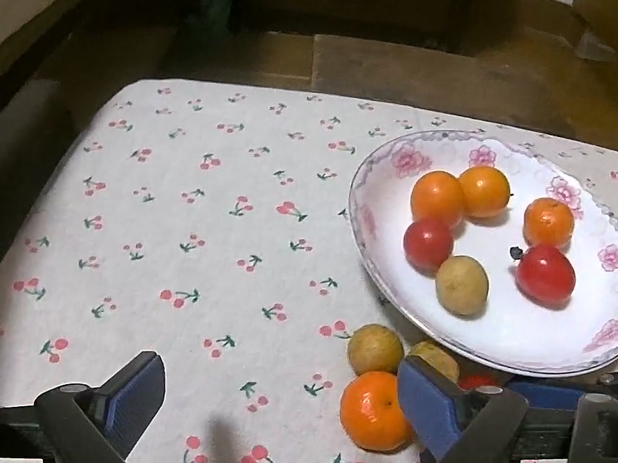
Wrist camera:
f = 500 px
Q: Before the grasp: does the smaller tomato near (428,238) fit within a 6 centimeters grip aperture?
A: yes
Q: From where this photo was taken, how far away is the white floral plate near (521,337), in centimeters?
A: 24.0 centimeters from the camera.
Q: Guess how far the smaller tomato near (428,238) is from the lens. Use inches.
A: It's roughly 9.8 inches from the lens.
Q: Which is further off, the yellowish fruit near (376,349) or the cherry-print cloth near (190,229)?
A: That would be the cherry-print cloth.
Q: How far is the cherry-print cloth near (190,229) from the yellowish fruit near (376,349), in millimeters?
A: It's about 127 millimeters.
